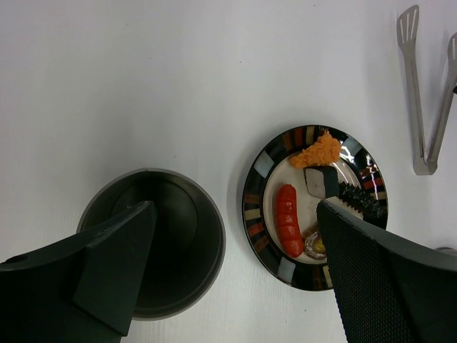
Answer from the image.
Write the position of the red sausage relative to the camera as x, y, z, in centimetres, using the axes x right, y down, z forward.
(7.1, 6.2, 35.6)
